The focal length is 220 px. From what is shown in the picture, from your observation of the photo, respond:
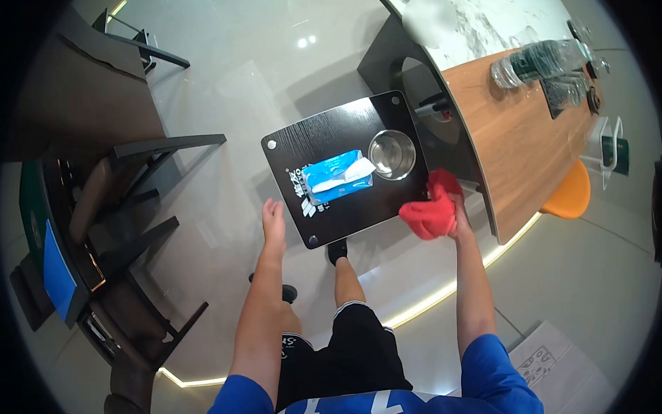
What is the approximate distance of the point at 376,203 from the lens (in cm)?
58.2

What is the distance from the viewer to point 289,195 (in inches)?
21.90

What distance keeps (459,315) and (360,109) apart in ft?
1.748

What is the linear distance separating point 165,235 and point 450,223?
146.4 centimetres

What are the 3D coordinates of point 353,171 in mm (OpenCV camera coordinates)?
(48, -77, 472)

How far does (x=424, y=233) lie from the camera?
0.502 meters

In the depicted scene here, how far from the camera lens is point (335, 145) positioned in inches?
21.08

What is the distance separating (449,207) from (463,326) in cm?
27.5

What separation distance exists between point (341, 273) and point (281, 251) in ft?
1.692

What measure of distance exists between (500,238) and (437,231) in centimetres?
16.0

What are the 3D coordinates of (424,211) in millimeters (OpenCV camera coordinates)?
(220, 9, 484)

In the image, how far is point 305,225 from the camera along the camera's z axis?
584 millimetres

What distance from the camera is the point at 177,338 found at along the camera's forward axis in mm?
829

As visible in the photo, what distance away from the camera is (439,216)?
0.464m

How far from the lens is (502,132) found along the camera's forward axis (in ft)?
1.062

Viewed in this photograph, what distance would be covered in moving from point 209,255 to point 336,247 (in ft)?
2.500

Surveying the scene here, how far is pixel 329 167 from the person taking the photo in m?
0.531

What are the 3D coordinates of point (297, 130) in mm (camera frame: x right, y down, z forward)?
(-84, -191, 519)
